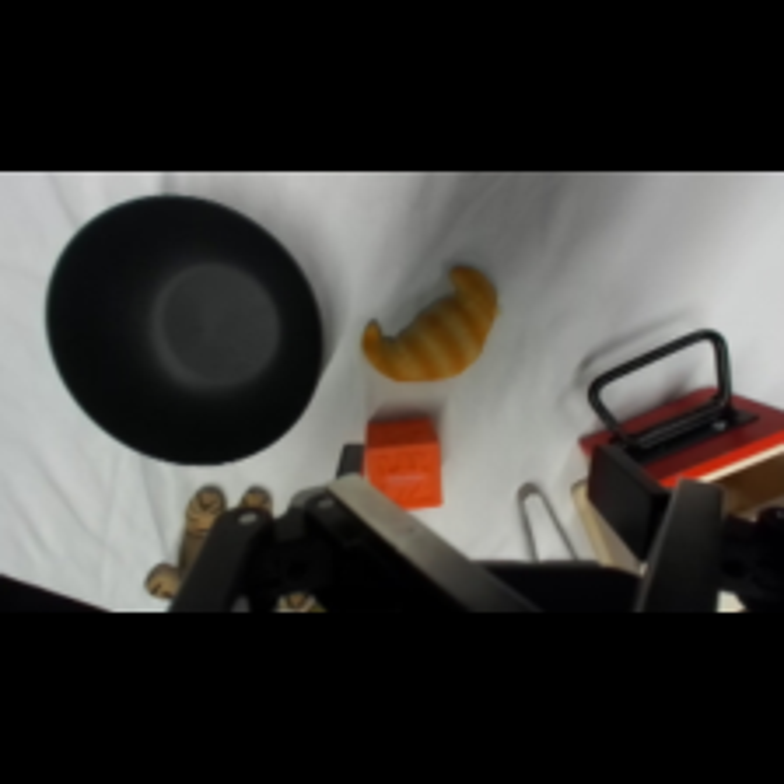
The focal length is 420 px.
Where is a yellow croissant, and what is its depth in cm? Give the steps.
Location: (449, 337)
Opposite edges: (383, 369), (494, 297)
Span in the image = sqrt((494 - 383)^2 + (369 - 297)^2) = 132 px
Real span: about 10.1 cm
Distance = focal length * real span / span in the image = 420 * 10.1 / 132 = 32.1 cm
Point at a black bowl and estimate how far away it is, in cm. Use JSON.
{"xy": [180, 327], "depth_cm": 32.2}
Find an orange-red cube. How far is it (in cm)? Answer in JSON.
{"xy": [400, 460], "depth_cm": 32.2}
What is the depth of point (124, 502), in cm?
37.1
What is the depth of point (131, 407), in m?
0.301
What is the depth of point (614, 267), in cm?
33.1
